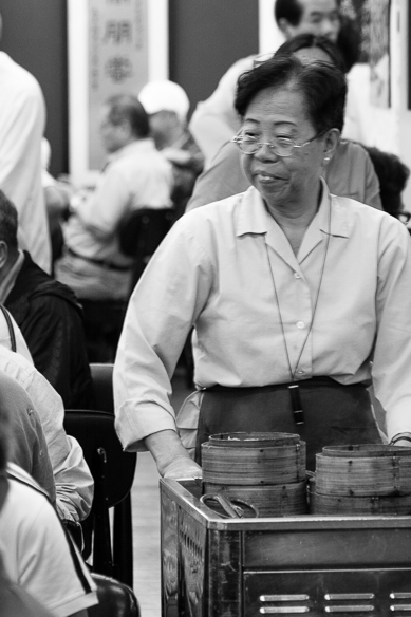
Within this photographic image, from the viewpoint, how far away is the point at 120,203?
13.8m

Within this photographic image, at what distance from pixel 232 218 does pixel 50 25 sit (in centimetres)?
1557

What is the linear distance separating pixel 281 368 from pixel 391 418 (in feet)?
0.82

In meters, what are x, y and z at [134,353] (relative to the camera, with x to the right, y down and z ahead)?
(-0.14, 0.09, 5.07)

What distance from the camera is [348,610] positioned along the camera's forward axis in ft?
13.6

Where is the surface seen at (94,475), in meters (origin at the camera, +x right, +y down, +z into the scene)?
(-0.27, 0.41, 6.05)

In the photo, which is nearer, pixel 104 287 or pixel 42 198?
pixel 42 198

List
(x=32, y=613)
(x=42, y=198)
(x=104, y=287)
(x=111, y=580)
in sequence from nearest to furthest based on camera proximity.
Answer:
1. (x=32, y=613)
2. (x=111, y=580)
3. (x=42, y=198)
4. (x=104, y=287)

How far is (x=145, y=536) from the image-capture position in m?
9.42

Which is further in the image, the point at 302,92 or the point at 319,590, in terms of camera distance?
the point at 302,92

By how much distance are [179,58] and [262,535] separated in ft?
54.7

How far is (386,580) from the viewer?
4.15m

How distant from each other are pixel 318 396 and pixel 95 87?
15.3 meters

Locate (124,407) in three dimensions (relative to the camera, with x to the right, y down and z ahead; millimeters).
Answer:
(-165, 200, 5016)

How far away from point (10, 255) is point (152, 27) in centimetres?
1368

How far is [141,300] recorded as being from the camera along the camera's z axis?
201 inches

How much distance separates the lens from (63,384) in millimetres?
6516

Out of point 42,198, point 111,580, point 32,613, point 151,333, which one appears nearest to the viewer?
point 32,613

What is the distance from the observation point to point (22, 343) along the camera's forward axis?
568 centimetres

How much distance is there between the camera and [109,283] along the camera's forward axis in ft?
45.0

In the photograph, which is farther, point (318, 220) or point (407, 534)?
point (318, 220)

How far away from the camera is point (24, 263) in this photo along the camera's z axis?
22.5ft

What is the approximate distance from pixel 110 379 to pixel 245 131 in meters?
1.59
